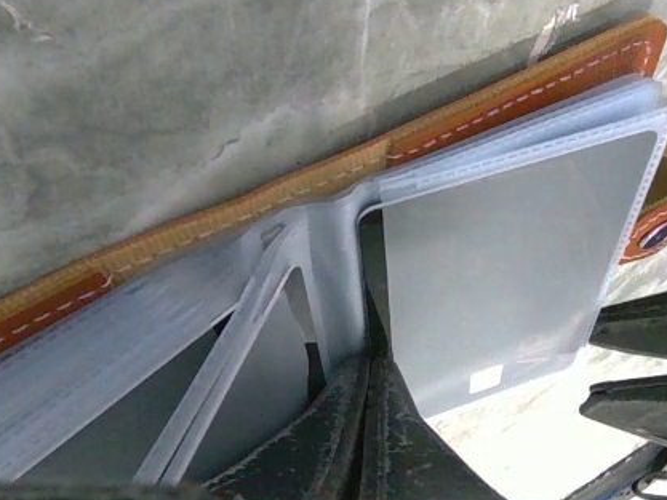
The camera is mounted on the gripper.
1. how far is the spot at <152, 272> from the spot at <427, 3> in real life
(1) 2.8 cm
(2) 5.3 cm
2
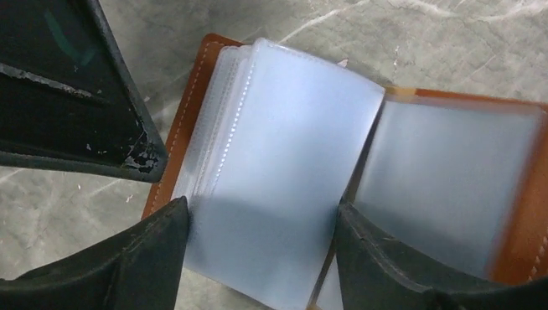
2. how far is the spot at <31, 10> from the spot at <215, 28> in real life
(1) 9.3 cm
(2) 16.9 cm
(3) 30.7 cm
1
